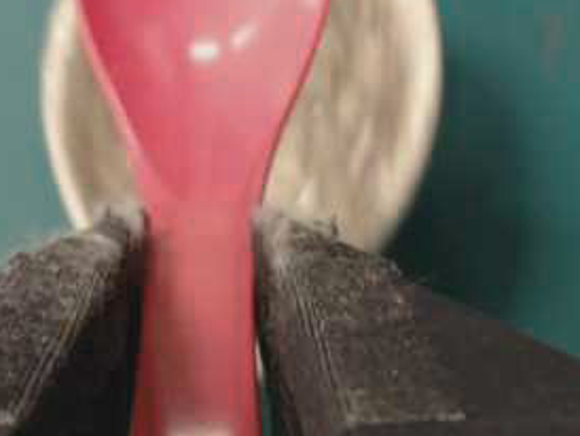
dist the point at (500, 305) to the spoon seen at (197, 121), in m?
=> 0.072m
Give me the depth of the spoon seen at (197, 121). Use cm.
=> 17.0cm
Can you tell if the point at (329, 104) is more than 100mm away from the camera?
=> yes
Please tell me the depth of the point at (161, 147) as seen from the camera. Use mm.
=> 169mm
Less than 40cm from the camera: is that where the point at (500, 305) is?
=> yes
